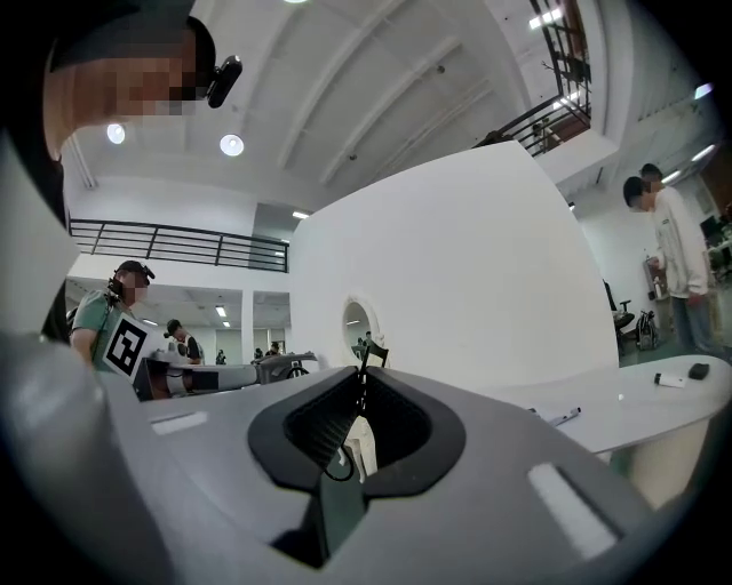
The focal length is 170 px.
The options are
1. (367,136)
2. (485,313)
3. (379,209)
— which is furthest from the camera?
(367,136)

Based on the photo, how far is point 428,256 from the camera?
1.101 metres

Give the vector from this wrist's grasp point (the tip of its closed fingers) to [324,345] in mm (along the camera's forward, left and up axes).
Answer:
(1989, 533, -692)

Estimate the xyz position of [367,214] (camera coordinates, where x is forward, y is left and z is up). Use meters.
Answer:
(1.623, -0.010, 0.722)

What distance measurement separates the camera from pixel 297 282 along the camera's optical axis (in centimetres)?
300.6

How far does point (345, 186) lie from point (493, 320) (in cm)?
582.4

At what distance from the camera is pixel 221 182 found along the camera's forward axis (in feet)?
10.533

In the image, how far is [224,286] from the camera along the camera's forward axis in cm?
268.1

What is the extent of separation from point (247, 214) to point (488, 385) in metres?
5.073

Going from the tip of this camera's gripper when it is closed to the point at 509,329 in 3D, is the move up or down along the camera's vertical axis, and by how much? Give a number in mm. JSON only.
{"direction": "down", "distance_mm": 159}

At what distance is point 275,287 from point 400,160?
4.920 m

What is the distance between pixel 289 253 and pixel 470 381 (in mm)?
3877

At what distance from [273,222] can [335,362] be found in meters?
4.154

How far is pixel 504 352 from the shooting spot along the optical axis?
70.3 cm

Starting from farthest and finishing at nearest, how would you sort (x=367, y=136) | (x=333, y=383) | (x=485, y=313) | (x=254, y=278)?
(x=367, y=136) > (x=254, y=278) > (x=485, y=313) > (x=333, y=383)

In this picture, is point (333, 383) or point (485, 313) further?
point (485, 313)

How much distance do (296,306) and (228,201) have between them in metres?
3.238

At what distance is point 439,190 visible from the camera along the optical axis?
1.040 metres

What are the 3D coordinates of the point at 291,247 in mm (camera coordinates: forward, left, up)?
(3594, 1678, 888)

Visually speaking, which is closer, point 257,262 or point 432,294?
point 432,294

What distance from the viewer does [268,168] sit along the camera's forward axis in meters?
3.942

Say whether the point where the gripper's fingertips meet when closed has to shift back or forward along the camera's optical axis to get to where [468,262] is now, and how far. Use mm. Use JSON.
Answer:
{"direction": "forward", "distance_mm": 788}

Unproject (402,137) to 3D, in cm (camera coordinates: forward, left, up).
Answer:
(373.2, -95.2, 404.0)

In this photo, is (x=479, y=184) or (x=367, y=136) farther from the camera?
(x=367, y=136)

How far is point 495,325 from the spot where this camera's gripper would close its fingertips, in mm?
947

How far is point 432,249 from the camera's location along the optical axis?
3.538 ft

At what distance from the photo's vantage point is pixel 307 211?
465.6cm
